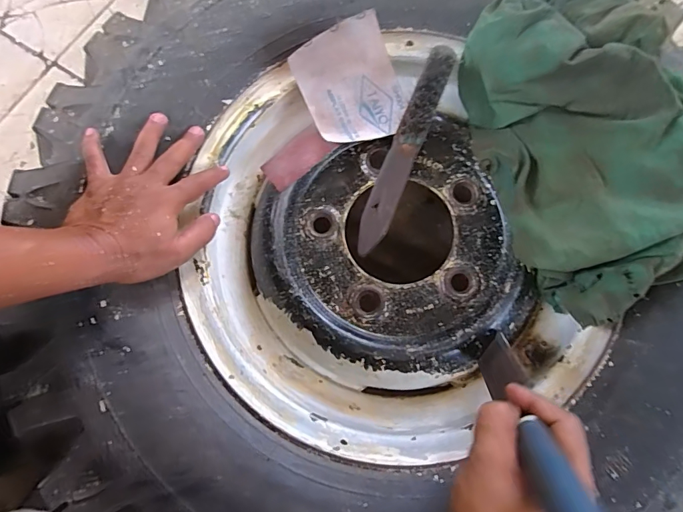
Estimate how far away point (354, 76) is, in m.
0.44
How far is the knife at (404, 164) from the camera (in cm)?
43.3
